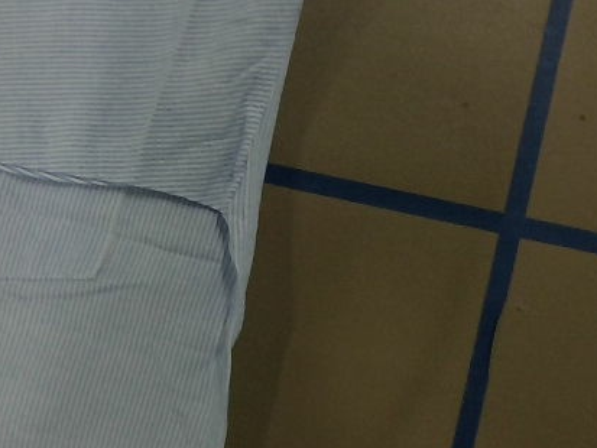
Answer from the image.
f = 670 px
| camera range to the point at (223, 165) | 31.0 centimetres |
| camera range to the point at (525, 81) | 31.5 centimetres |
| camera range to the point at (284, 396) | 31.7 centimetres |
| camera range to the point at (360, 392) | 31.6 centimetres |
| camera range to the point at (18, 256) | 30.9 centimetres |
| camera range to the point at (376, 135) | 31.7 centimetres |
